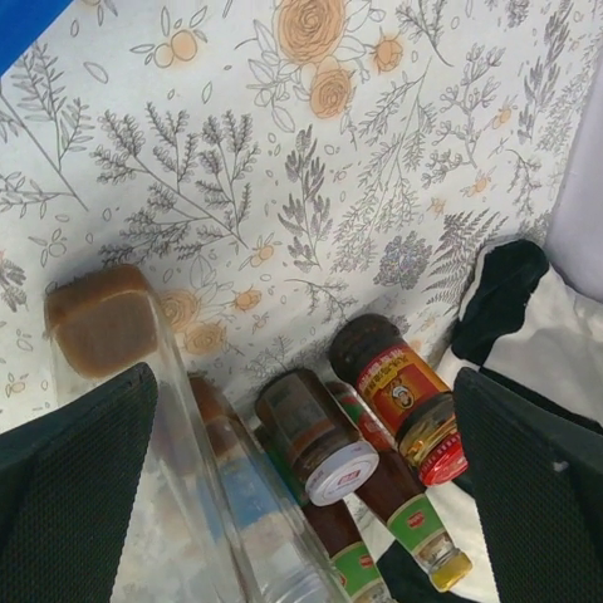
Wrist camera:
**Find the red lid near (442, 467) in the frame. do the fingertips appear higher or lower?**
In the frame, the fingertips appear higher than the red lid near (442, 467).

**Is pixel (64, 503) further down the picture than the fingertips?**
Yes.

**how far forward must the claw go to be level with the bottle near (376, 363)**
The bottle near (376, 363) is 15.8 centimeters ahead.

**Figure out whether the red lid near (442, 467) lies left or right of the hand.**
Right!

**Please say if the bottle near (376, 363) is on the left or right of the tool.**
Right for the bottle near (376, 363).

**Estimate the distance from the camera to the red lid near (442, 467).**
I'd estimate 38.6 centimeters.

